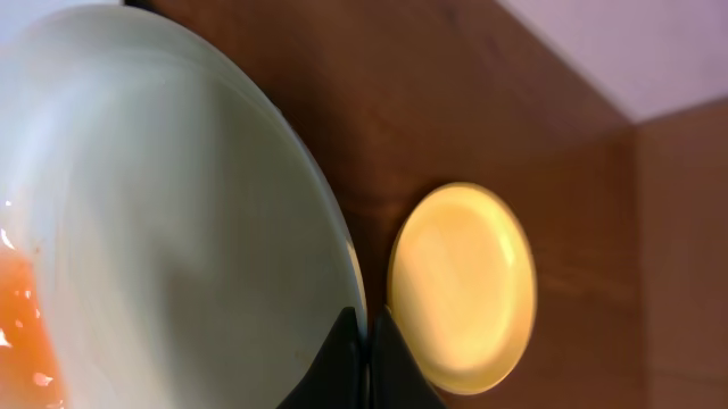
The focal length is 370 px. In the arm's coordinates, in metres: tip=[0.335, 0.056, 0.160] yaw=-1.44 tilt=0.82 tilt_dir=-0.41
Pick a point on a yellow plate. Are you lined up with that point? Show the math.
Yellow plate: pixel (461, 266)
Going straight down, the gripper lands at: (232, 312)
Offset right in the image ≈ 0.196 m
Offset up in the image ≈ 0.039 m
Image right, in the arm's axes = (cos(yaw), sin(yaw)) = (cos(-1.44), sin(-1.44)) = (0.130, -0.991)
Image up, in the arm's axes = (-sin(yaw), cos(yaw)) = (0.991, 0.130)
Move = offset right × image right + offset up × image up = 0.196 × (0.130, -0.991) + 0.039 × (0.991, 0.130) = (0.064, -0.189) m
New position = tip + move = (0.335, 0.056) + (0.064, -0.189) = (0.399, -0.133) m
Length of the move = √(0.064² + (-0.189)²) = 0.200 m
Lined up (within 0.02 m)? 0.200 ≥ 0.02, so no
